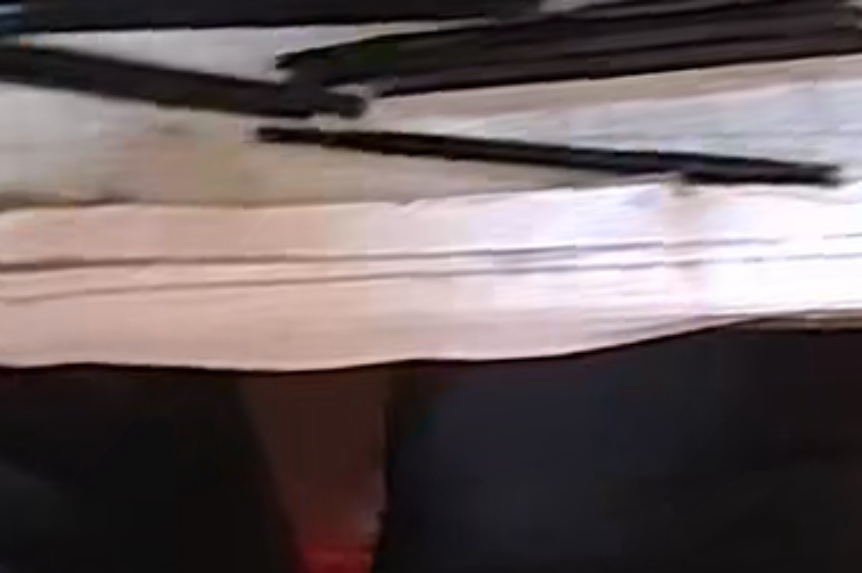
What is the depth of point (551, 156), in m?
0.27
